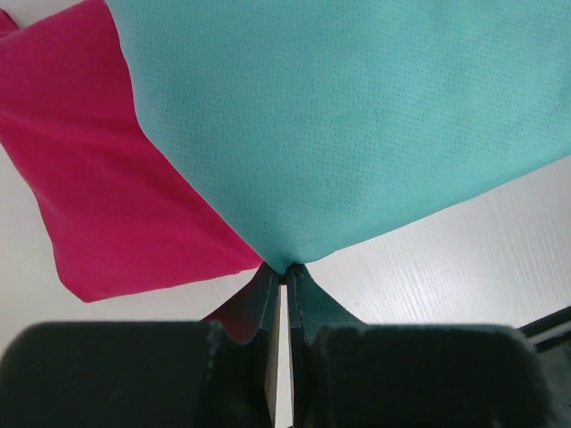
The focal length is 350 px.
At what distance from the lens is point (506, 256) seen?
0.302 m

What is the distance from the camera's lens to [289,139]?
12.8 centimetres

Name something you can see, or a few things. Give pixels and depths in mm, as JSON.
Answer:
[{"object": "cloth", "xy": [356, 125], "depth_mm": 130}]

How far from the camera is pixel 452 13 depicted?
0.426ft

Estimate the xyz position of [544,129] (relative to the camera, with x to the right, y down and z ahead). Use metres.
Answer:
(0.105, -0.034, 0.141)

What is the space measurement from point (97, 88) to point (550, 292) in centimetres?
39.6

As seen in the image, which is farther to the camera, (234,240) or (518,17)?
(234,240)

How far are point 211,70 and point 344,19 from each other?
0.050 metres

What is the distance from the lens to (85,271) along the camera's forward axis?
239 millimetres

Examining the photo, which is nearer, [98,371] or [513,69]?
[98,371]

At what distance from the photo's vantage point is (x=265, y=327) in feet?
0.240

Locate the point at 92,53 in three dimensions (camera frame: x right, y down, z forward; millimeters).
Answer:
(-102, -85, 187)

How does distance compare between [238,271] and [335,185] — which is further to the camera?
[238,271]

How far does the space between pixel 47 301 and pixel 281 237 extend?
0.261 metres

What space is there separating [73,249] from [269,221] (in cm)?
16.7

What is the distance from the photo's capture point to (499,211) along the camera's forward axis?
28.7 centimetres

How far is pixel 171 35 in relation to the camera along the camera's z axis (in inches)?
4.76

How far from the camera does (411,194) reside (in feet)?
0.451
